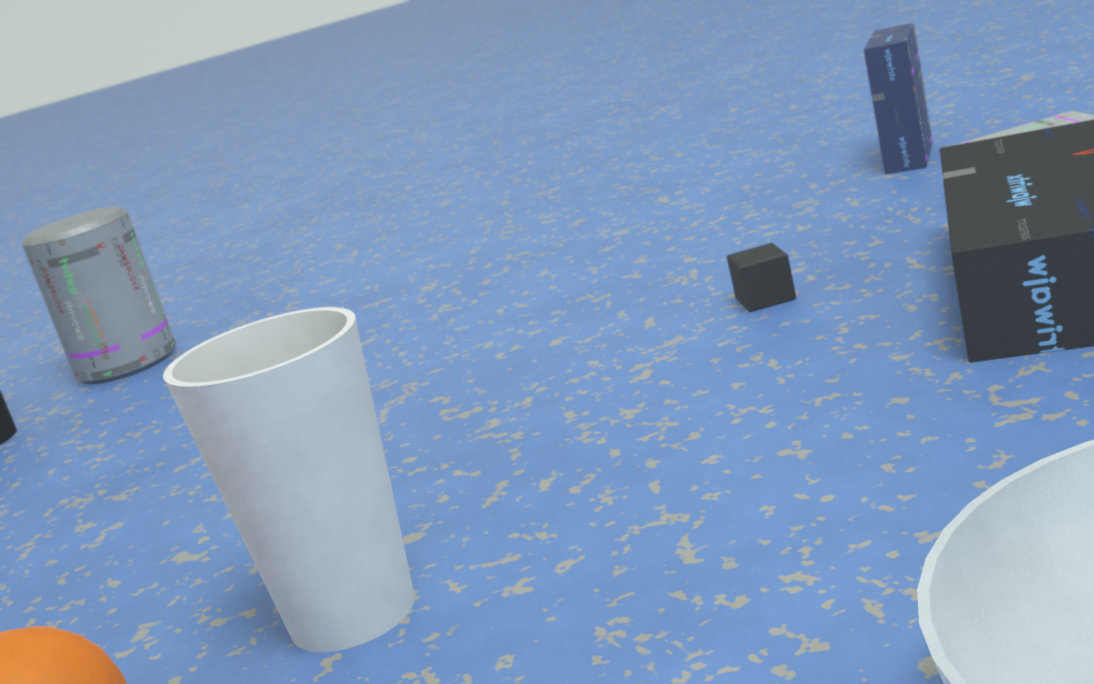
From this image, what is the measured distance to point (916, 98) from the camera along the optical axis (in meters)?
0.886

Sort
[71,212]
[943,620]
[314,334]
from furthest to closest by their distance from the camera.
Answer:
[71,212] > [314,334] > [943,620]

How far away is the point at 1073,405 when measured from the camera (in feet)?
1.688

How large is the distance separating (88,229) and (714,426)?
50.0 cm

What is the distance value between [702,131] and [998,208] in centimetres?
63.2

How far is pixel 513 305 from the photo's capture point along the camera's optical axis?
838mm

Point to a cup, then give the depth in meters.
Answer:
[302, 470], 0.449 meters

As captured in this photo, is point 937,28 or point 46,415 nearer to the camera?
point 46,415

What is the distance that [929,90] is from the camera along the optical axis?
1.132m

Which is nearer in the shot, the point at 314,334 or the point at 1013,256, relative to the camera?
the point at 314,334

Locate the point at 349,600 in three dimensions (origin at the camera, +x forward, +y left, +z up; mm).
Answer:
(472, 72, -94)

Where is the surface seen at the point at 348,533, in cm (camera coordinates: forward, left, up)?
(46.4, 7.1, -6.8)

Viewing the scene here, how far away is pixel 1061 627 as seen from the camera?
1.186 feet

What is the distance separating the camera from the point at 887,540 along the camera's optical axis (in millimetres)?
455

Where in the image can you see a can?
[100, 295]

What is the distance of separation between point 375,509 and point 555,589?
0.241 ft

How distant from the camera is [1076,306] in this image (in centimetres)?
55.5

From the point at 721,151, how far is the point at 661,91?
0.403m

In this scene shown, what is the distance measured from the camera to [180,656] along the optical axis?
506 millimetres
